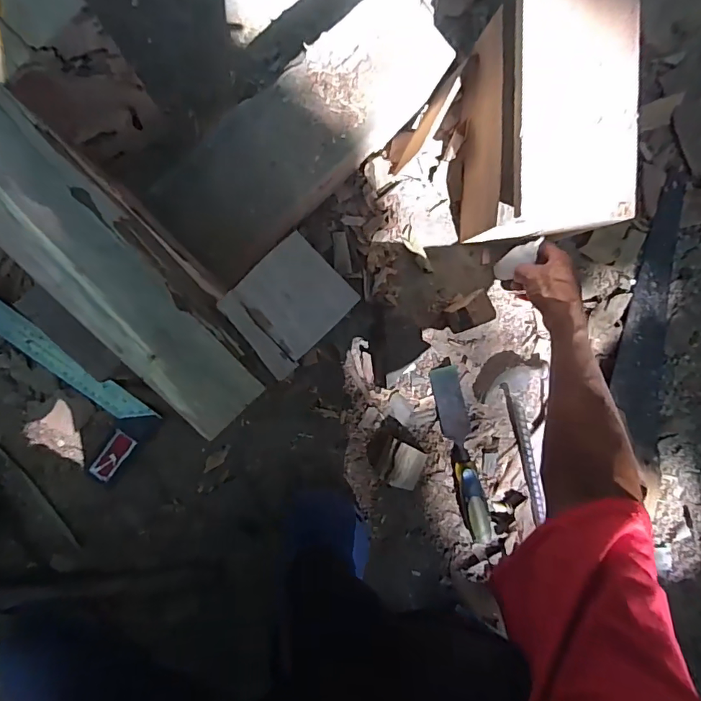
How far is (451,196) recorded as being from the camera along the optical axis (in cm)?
63.4

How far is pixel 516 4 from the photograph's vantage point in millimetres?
461

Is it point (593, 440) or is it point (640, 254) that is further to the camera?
point (640, 254)

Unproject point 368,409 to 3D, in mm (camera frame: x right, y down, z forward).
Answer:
(24, 79, 613)

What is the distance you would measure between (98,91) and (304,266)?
0.21 m

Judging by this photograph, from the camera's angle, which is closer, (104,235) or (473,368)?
(104,235)

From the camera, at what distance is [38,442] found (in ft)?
1.86

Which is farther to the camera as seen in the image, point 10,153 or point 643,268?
point 643,268

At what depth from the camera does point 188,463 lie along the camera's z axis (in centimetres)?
59.0

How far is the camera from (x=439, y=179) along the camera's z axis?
1.988 ft

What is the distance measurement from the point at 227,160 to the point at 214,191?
0.03 meters

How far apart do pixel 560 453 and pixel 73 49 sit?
47.1cm

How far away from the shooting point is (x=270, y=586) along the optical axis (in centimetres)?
57.2

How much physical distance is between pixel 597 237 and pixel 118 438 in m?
0.69

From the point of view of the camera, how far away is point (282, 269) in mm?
288

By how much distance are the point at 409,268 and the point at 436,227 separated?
0.233 feet

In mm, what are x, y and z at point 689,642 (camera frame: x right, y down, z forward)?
(509, 438, 689)

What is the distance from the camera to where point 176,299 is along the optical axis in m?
0.28

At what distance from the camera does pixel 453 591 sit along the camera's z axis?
24.74 inches

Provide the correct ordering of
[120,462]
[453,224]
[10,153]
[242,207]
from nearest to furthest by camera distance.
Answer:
[10,153]
[242,207]
[120,462]
[453,224]

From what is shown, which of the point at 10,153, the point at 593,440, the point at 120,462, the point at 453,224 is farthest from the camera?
the point at 453,224

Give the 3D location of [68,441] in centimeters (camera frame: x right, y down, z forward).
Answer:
(-35.3, 11.4, 57.3)

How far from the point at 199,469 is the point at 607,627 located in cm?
47.4
